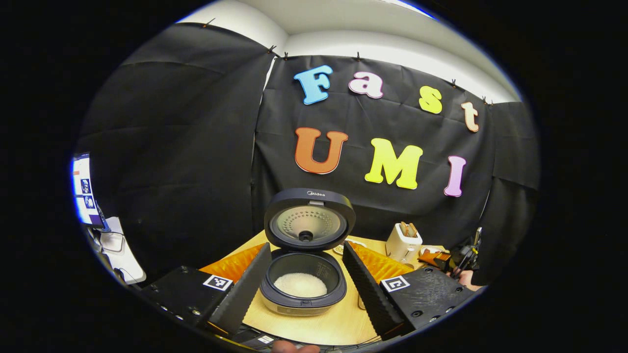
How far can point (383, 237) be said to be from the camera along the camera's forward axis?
33.94 inches

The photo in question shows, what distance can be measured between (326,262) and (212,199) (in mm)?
714

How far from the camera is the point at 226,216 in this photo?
83.2cm

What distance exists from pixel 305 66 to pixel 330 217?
1082 mm

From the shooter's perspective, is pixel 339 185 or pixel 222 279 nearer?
pixel 222 279

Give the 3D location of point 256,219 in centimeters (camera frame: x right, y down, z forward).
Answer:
(-40.6, 33.5, 102.5)

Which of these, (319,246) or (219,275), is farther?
(319,246)

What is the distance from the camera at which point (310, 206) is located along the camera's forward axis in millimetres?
318

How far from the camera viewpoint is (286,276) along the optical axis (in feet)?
1.231

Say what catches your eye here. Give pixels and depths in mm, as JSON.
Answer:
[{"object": "dark rice cooker", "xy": [300, 294], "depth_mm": 313}, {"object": "toaster", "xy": [403, 241], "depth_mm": 525}]

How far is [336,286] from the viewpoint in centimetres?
28.1

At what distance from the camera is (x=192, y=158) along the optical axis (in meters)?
0.604

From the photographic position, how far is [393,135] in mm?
787

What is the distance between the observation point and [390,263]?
0.093 metres

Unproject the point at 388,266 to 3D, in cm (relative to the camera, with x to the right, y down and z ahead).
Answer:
(5.6, 7.5, 8.9)

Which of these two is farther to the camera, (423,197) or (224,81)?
(423,197)

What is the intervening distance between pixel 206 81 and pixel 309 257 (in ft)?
3.258

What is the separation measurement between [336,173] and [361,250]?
77.9 centimetres
